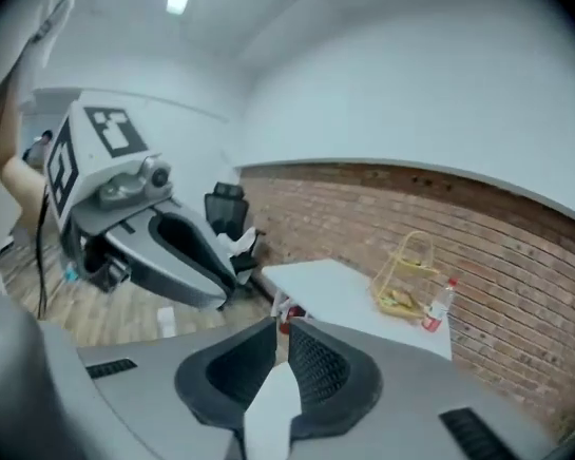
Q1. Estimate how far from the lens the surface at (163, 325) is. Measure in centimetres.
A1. 92.7 cm

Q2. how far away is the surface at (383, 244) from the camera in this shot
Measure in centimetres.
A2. 87.0 cm

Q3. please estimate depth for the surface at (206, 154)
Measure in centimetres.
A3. 206.7 cm

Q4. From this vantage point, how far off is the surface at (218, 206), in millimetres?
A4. 1656 mm

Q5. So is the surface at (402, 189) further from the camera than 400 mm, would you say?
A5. yes

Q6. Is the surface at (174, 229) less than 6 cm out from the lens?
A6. no

